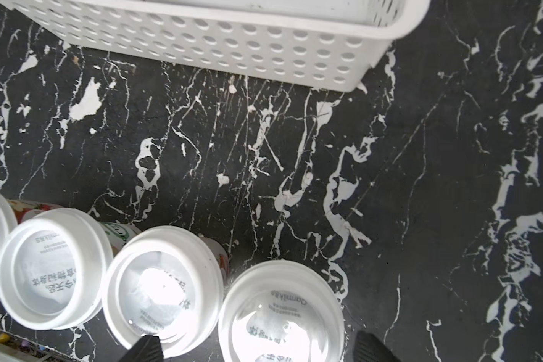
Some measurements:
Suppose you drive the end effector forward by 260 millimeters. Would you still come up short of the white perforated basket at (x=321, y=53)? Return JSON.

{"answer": false}

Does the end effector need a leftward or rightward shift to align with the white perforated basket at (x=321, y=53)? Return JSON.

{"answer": "right"}

